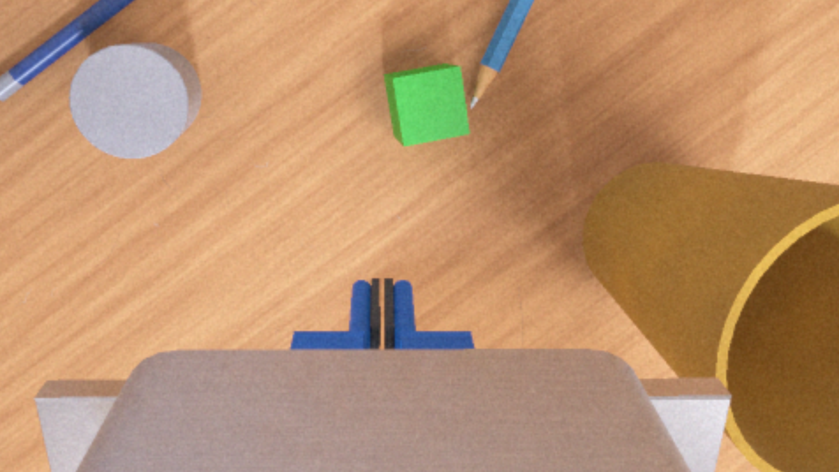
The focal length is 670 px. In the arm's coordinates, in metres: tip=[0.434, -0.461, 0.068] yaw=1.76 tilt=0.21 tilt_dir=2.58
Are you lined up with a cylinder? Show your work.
Cylinder: at (134, 99)
Going straight down, the gripper lands at: (348, 204)
Gap right in the image ≈ -0.071 m
Gap up in the image ≈ 0.047 m
Image right, in the arm's axes = (cos(yaw), sin(yaw)) = (cos(1.76), sin(1.76)) = (-0.188, 0.982)
Image up, in the arm's axes = (-sin(yaw), cos(yaw)) = (-0.982, -0.188)
Move = gap right × image right + gap up × image up = -0.071 × (-0.188, 0.982) + 0.047 × (-0.982, -0.188) = (-0.033, -0.079) m
New position = tip + move = (0.434, -0.461) + (-0.033, -0.079) = (0.401, -0.540) m
Distance to move = √((-0.033)² + (-0.079)²) = 0.086 m
Lined up (within 0.02 m)? 0.086 ≥ 0.02, so no
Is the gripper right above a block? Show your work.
Block: at (427, 104)
Going straight down, the gripper lands at: (348, 204)
Gap right in the image ≈ 0.027 m
Gap up in the image ≈ 0.043 m
Image right, in the arm's axes = (cos(yaw), sin(yaw)) = (cos(1.76), sin(1.76)) = (-0.188, 0.982)
Image up, in the arm's axes = (-sin(yaw), cos(yaw)) = (-0.982, -0.188)
Move = gap right × image right + gap up × image up = 0.027 × (-0.188, 0.982) + 0.043 × (-0.982, -0.188) = (-0.047, 0.018) m
New position = tip + move = (0.434, -0.461) + (-0.047, 0.018) = (0.387, -0.443) m
Distance to move = √((-0.047)² + 0.018²) = 0.050 m
Lined up (within 0.02 m)? 0.050 ≥ 0.02, so no
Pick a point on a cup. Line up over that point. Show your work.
Cup: at (808, 323)
Going straight down, the gripper lands at: (348, 204)
Gap right in the image ≈ 0.160 m
Gap up in the image ≈ -0.036 m
Image right, in the arm's axes = (cos(yaw), sin(yaw)) = (cos(1.76), sin(1.76)) = (-0.188, 0.982)
Image up, in the arm's axes = (-sin(yaw), cos(yaw)) = (-0.982, -0.188)
Move = gap right × image right + gap up × image up = 0.160 × (-0.188, 0.982) + (-0.036) × (-0.982, -0.188) = (0.005, 0.164) m
New position = tip + move = (0.434, -0.461) + (0.005, 0.164) = (0.439, -0.297) m
Distance to move = √(0.005² + 0.164²) = 0.164 m
Already lined up (within 0.02 m)? 0.164 ≥ 0.02, so no
